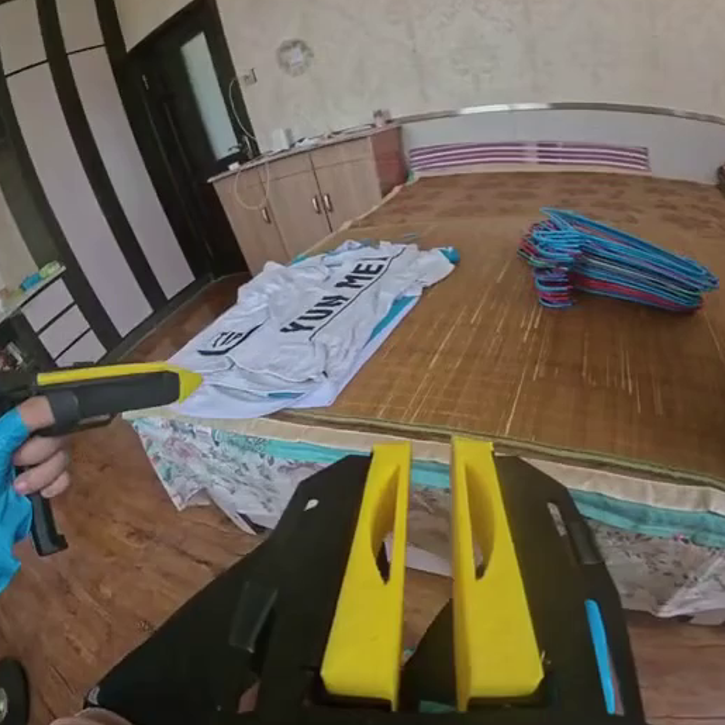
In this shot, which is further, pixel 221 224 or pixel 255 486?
pixel 221 224

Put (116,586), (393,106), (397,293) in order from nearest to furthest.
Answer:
(397,293)
(116,586)
(393,106)

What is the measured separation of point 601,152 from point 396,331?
7.453ft

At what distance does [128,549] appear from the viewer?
158.1cm

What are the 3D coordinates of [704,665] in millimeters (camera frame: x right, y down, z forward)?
(926, 792, 580)

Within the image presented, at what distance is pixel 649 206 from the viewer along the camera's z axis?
1.531 m

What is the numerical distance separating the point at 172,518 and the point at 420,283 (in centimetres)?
149.7

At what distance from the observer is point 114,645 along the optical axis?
46.27 inches

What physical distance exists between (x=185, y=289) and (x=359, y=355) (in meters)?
3.986

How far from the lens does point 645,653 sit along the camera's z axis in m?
0.684

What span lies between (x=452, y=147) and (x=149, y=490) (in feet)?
9.452

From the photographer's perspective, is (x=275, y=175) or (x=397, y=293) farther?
(x=275, y=175)

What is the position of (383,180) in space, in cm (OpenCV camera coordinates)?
(10.8, -123.8, 259.2)

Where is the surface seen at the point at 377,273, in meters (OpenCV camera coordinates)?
(0.046, -0.297, 1.324)

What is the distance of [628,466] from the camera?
0.494 m

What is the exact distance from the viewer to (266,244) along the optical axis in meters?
3.246

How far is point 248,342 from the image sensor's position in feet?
3.752

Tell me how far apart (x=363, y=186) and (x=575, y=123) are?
57.43 inches

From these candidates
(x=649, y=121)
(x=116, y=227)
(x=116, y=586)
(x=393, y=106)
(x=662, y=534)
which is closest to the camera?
(x=662, y=534)

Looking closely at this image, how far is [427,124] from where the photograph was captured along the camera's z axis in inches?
103.67

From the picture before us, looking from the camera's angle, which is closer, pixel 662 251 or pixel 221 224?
pixel 662 251

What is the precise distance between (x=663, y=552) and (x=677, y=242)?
121.1cm

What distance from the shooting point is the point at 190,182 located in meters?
3.894
